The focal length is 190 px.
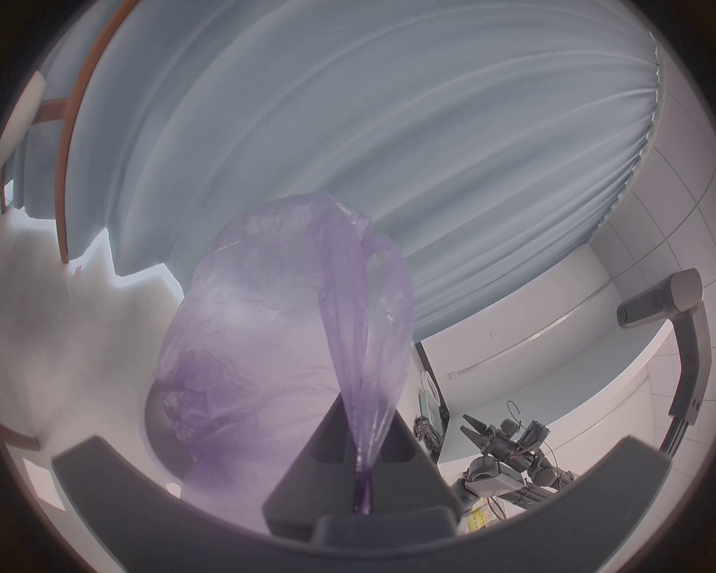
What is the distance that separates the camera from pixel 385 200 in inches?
15.57

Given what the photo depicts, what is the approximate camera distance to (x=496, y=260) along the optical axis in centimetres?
90.3

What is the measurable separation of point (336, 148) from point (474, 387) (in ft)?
7.830

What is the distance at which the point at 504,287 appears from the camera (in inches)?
58.94

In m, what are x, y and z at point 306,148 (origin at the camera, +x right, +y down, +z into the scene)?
(-0.084, -0.227, 0.268)

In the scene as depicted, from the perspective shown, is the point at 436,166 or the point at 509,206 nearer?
the point at 436,166

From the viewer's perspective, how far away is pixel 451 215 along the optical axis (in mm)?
514

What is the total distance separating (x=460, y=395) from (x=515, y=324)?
992 millimetres

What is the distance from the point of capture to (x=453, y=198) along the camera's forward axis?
1.596 ft

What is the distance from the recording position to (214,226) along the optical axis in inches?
13.31

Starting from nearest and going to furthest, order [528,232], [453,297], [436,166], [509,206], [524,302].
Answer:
1. [436,166]
2. [509,206]
3. [528,232]
4. [453,297]
5. [524,302]

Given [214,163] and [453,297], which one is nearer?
[214,163]

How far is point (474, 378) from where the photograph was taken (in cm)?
181.0

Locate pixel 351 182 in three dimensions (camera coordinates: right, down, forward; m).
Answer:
(-0.014, -0.229, 0.392)

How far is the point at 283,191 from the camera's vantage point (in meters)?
0.291

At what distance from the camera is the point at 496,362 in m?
1.741

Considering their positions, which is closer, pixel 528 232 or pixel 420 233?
pixel 420 233

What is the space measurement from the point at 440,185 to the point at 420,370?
6.414 feet

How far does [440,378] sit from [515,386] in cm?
84.2

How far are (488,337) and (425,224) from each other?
6.375 feet

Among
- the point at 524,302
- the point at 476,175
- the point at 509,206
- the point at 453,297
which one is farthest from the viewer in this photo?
the point at 524,302

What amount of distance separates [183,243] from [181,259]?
5.0 cm

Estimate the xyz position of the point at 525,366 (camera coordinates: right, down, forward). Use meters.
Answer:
(1.773, 0.841, 1.563)
